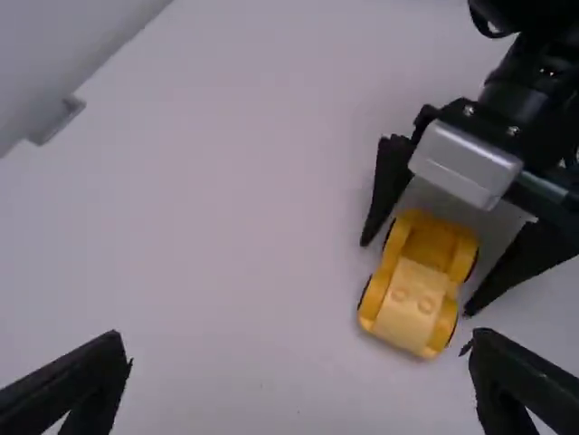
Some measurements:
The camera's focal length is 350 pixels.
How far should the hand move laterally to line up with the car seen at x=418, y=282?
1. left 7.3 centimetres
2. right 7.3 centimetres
2
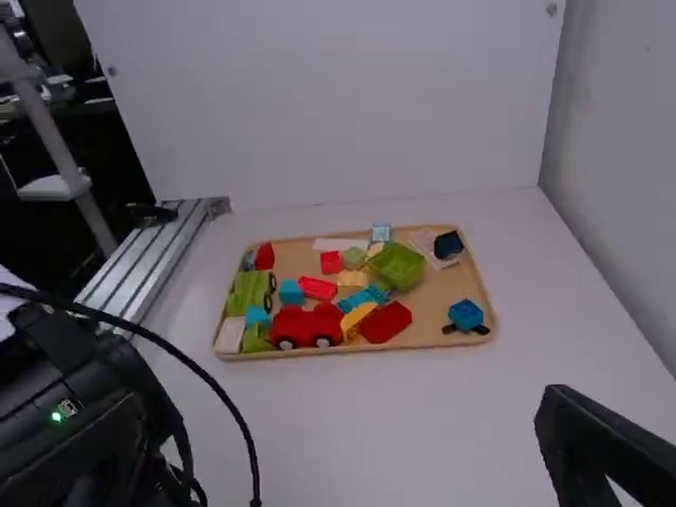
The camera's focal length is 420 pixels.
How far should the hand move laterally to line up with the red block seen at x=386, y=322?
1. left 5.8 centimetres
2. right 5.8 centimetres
2
